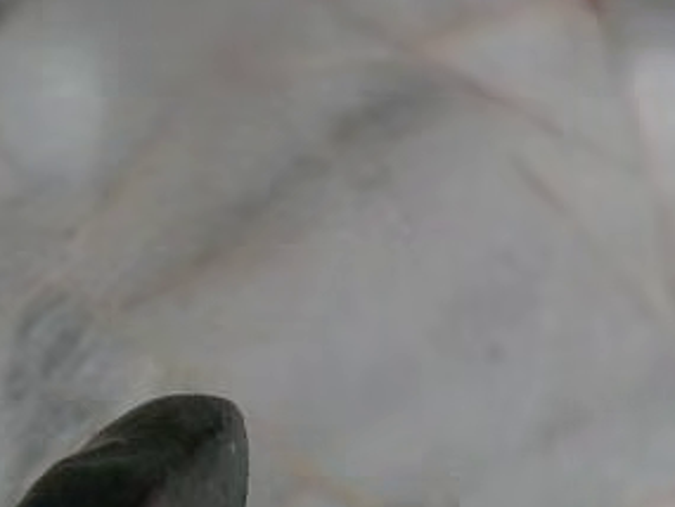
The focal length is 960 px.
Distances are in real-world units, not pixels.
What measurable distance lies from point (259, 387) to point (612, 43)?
1.341 feet

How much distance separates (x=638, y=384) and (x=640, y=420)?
27mm

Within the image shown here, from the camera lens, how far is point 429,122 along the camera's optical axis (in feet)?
2.608

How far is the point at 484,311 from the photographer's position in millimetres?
724

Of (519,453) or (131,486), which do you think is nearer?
(131,486)

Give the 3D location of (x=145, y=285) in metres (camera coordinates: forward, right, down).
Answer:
(0.770, -0.150, 0.027)

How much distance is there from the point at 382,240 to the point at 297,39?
20.9cm

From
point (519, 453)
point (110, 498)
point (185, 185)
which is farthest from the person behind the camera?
point (185, 185)

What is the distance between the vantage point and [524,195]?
2.485 ft

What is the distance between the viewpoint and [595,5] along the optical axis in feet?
2.702

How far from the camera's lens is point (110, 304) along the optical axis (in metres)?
0.769

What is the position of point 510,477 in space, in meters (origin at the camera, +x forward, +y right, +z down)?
(0.678, 0.125, 0.163)

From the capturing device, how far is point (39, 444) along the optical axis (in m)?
0.734

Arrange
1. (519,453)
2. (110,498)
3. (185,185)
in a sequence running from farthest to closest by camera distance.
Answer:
(185,185) > (519,453) > (110,498)

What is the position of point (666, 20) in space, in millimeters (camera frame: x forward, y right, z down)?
(817, 279, -197)

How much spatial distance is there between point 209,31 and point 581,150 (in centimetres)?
34.0

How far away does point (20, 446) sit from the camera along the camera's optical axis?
736 mm

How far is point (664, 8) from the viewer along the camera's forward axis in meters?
0.822

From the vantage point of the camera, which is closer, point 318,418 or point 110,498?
point 110,498

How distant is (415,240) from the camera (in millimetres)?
753

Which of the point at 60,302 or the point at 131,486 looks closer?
the point at 131,486

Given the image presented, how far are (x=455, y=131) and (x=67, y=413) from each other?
0.376 m

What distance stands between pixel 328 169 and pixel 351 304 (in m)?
0.120
